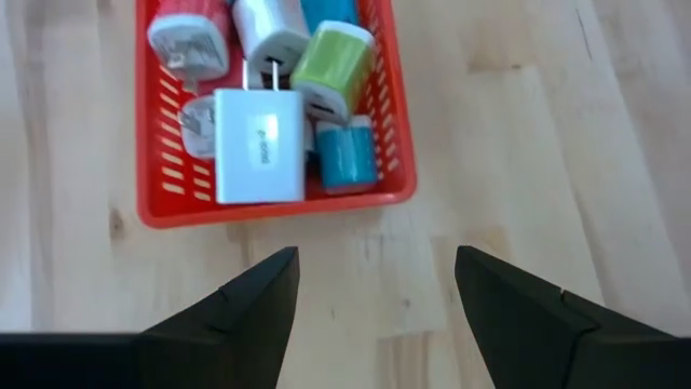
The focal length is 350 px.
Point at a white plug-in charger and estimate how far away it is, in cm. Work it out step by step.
Location: (260, 115)
Edges: (259, 90), (261, 202)
Size in pixels = √((261 - 259)² + (202 - 90)²) = 112 px
Real size ≈ 4.4 cm
Depth = focal length × real size / size in pixels = 350 × 4.4 / 112 = 13.8 cm
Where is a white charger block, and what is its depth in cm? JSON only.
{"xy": [270, 19], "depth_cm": 14.4}
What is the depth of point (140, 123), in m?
0.142
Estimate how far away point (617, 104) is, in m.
0.202
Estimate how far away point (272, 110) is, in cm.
13.7
